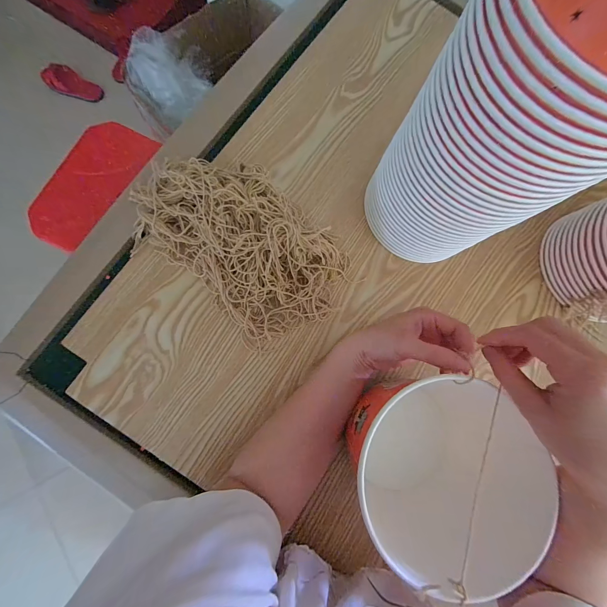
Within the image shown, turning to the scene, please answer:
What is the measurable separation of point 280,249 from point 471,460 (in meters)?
0.33

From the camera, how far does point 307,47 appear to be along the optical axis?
0.42 m

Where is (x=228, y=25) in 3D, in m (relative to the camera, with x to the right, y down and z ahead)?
(-0.193, -0.717, 0.707)

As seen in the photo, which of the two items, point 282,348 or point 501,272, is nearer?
point 282,348

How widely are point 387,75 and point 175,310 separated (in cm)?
47.6

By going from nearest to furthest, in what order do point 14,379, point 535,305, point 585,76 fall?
point 585,76
point 14,379
point 535,305

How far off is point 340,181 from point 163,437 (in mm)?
413

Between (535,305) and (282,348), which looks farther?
(535,305)

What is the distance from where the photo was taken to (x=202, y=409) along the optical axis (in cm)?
34.0

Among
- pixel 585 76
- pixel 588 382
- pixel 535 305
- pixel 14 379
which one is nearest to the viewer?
pixel 585 76

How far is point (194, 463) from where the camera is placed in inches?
12.97

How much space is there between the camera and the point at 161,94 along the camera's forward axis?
62.4 centimetres

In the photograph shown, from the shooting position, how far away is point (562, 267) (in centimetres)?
37.5

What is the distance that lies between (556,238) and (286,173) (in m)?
0.39

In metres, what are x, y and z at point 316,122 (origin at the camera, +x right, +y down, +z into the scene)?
(0.020, -0.270, 0.411)

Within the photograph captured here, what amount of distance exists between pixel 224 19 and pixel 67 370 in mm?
884

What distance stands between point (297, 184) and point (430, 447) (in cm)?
39.3

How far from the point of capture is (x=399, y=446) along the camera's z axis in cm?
36.4

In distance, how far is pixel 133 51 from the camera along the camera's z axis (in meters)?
0.59

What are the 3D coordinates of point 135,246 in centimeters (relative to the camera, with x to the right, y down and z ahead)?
(-21.8, -7.4, 35.6)

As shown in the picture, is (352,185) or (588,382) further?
(352,185)

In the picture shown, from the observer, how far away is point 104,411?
32.8 cm

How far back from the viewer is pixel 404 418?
1.219 ft
